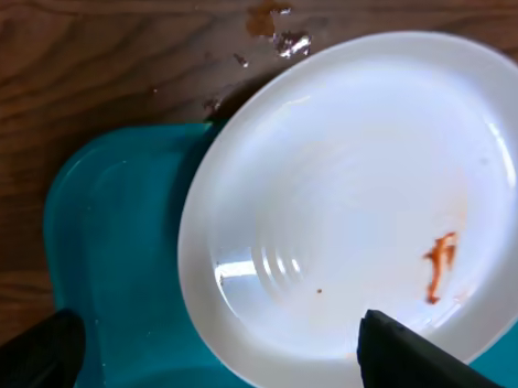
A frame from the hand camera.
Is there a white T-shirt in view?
no
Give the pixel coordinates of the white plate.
(365,175)
